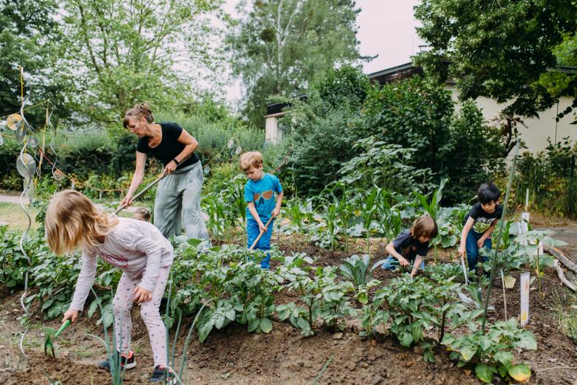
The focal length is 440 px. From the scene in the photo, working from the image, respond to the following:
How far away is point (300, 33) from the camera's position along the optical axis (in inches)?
1063

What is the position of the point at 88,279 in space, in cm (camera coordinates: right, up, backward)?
(-108, -46, -238)

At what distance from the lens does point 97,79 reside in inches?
785

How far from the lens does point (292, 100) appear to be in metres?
11.3

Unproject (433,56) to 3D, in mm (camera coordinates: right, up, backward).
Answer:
(2924, 2745, -8821)

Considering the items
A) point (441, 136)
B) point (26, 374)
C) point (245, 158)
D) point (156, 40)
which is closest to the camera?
point (26, 374)

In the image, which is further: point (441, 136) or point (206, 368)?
point (441, 136)

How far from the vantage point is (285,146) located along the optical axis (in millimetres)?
10460

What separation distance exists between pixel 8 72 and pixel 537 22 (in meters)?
19.9

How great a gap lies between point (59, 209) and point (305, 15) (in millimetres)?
26674

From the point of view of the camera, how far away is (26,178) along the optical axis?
133 inches

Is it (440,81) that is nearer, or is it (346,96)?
(440,81)

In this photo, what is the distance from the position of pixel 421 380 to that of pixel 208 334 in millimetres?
1293

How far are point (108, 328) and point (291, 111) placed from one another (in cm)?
839

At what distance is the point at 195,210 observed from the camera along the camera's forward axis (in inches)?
156

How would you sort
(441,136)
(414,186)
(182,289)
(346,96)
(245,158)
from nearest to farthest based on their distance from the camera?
(182,289) → (245,158) → (414,186) → (441,136) → (346,96)

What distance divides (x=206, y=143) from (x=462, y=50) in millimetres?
7486

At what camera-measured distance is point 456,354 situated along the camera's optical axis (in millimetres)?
2182

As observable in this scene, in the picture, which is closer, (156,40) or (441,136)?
(441,136)

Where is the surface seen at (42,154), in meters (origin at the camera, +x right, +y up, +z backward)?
(-2.22, 0.34, -3.98)

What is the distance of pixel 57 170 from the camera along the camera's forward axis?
4.30 metres

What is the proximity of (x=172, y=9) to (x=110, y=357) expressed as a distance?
2293 cm

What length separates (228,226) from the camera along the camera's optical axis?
530 centimetres
